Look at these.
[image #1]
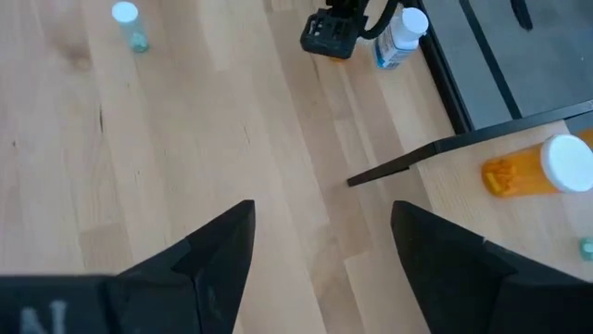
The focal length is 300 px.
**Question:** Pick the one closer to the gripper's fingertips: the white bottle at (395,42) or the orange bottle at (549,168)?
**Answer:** The orange bottle.

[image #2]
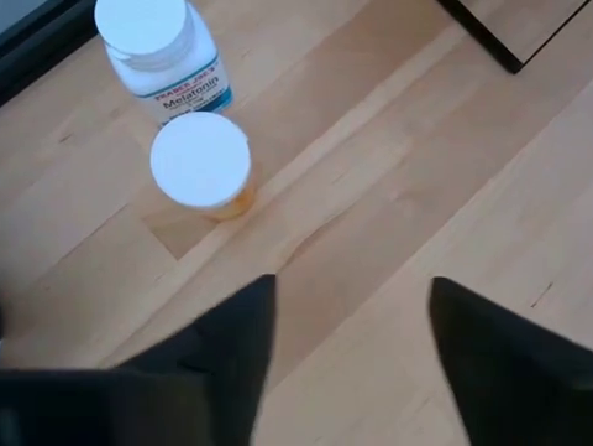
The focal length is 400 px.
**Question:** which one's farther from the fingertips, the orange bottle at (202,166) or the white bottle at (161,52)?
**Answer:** The white bottle.

